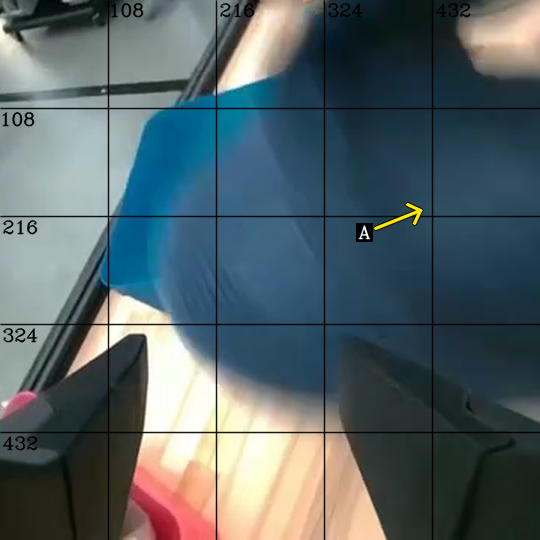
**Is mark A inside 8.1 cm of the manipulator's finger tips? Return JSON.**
{"answer": true}

